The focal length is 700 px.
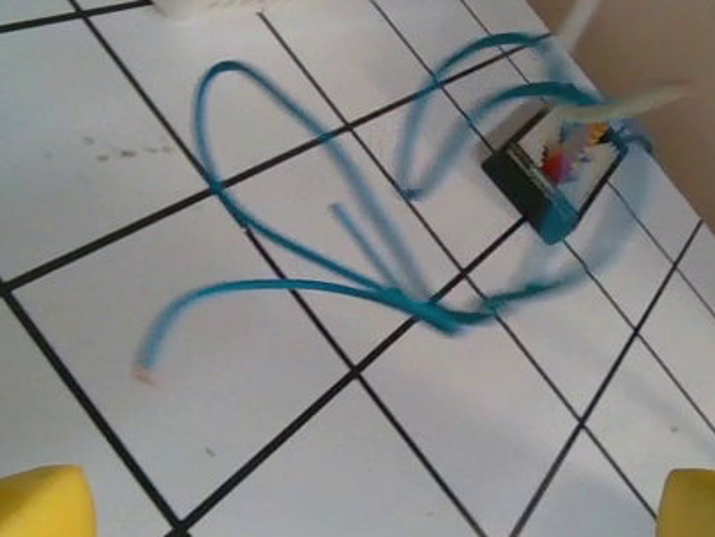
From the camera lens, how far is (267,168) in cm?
32.9

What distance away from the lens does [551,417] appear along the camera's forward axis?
14.07 inches

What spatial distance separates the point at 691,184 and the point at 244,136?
46.9cm

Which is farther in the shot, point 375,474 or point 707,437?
point 707,437

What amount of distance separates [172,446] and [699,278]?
1.406ft

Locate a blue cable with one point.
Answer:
(316,287)

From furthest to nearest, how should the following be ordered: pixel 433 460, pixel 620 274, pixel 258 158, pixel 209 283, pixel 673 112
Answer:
pixel 673 112 > pixel 620 274 > pixel 258 158 > pixel 433 460 > pixel 209 283

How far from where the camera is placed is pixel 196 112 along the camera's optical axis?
1.051 ft

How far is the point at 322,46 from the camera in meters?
0.395

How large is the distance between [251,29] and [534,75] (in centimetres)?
24.9

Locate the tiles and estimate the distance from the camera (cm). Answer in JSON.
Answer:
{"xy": [332, 513], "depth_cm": 26.6}

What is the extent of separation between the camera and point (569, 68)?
22.33 inches

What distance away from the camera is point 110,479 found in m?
0.227

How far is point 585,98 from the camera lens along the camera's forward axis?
53.1cm

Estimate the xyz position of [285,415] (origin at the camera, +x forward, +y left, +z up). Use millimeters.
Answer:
(273, 28, -57)

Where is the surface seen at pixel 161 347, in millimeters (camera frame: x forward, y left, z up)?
(258, 72, -29)

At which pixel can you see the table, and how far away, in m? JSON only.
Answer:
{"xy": [16, 140], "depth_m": 0.263}

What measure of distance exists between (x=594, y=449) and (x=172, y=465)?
226 millimetres

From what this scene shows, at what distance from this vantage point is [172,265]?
0.907 ft

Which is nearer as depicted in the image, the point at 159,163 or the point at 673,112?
the point at 159,163
